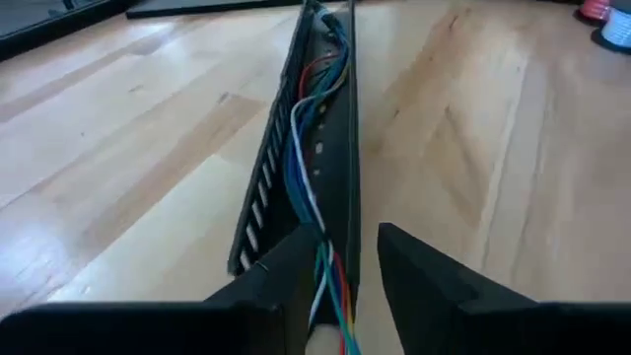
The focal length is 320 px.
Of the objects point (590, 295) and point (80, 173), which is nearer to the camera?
point (590, 295)

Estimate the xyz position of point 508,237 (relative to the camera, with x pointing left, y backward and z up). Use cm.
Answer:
(-11.3, -18.9, -3.4)

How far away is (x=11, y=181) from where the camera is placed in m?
0.252

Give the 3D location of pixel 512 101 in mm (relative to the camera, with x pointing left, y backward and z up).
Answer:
(-171, -279, 70)

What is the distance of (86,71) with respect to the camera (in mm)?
363

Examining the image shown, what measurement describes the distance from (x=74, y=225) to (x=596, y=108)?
0.420 metres

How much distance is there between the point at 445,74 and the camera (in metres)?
0.313

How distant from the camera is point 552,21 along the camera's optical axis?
389 mm

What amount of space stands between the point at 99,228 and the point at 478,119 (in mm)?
300

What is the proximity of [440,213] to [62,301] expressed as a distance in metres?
0.233

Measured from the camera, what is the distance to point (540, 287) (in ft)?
0.553

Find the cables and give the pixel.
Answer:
[310, 189]

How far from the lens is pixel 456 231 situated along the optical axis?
0.639 ft

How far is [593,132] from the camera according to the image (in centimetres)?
24.6

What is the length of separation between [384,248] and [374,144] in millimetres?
160

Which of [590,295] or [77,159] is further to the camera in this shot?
[77,159]

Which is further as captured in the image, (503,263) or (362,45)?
(362,45)

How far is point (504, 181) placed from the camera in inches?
8.51
